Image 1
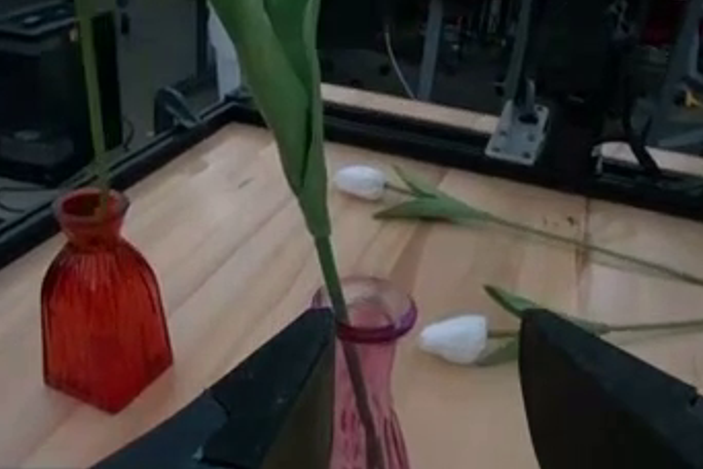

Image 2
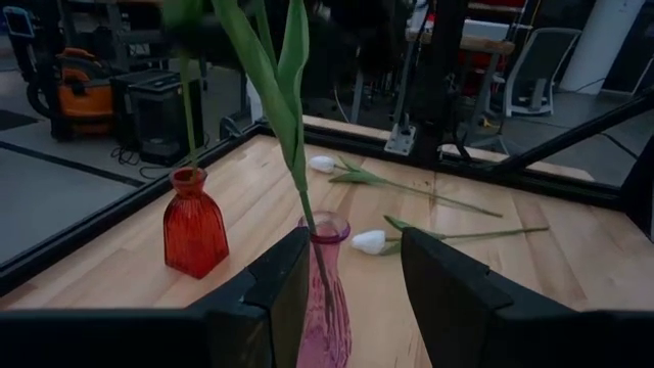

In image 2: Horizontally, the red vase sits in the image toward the left.
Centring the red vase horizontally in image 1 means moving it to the right.
